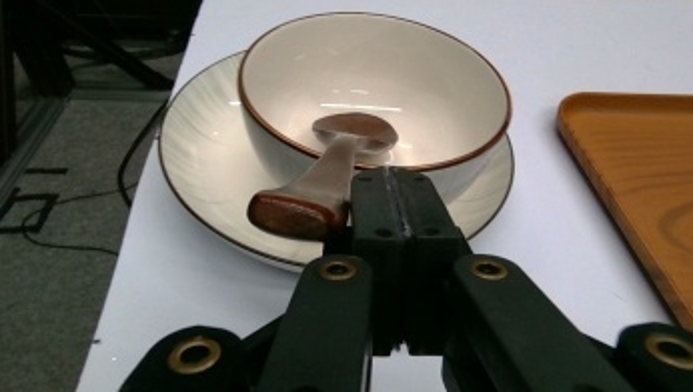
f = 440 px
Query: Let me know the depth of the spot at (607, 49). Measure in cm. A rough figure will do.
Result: Approximately 38cm.
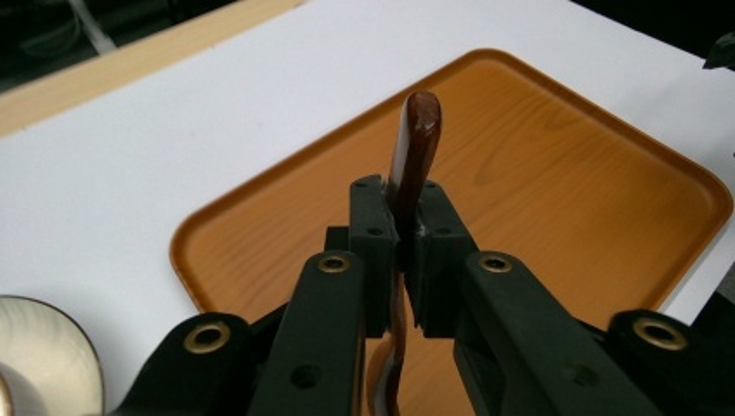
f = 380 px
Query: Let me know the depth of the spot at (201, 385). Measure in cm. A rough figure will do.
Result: Approximately 5cm.
